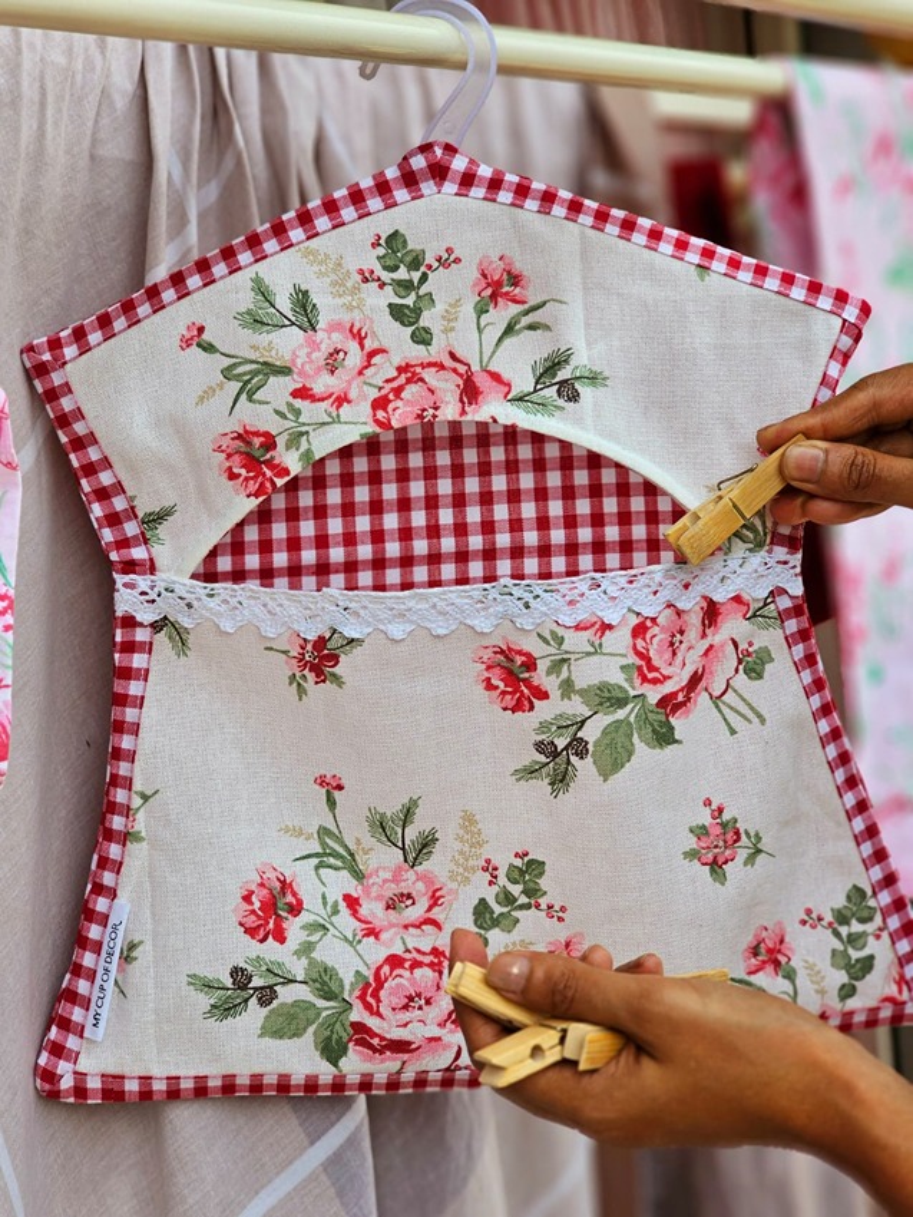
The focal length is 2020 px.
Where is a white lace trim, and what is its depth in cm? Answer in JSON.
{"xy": [453, 599], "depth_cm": 82.1}
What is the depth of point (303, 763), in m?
0.832
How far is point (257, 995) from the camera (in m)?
0.829
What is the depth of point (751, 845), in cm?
85.1
